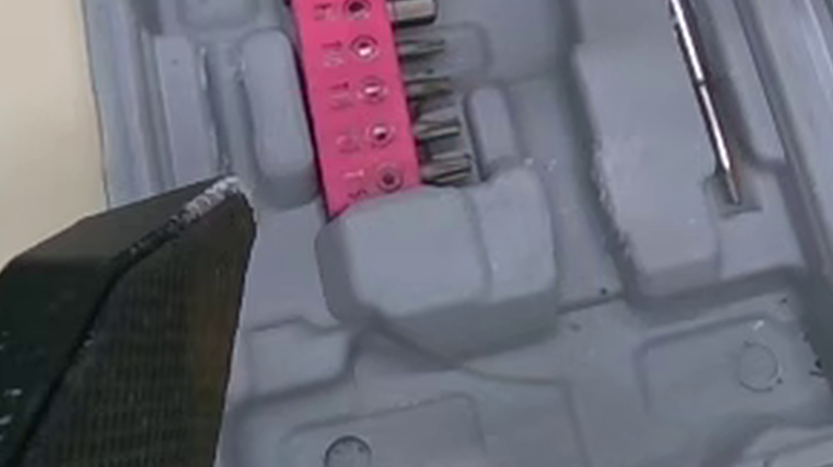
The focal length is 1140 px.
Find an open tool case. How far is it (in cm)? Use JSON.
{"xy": [497, 451], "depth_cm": 17.8}
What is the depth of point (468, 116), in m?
0.196
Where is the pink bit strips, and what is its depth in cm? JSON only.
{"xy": [387, 61], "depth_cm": 19.3}
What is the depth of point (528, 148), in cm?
19.4
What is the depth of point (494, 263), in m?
0.182
